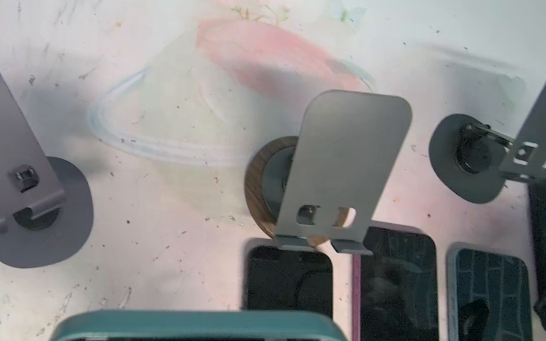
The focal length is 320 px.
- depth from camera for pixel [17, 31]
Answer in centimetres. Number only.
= 25.3
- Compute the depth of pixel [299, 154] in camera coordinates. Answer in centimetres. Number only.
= 21.5
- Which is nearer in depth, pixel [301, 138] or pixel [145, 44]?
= pixel [301, 138]
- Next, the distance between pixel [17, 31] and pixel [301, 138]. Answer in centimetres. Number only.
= 26.2
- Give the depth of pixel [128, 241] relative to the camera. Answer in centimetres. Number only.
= 22.7
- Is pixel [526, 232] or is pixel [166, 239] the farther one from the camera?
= pixel [526, 232]
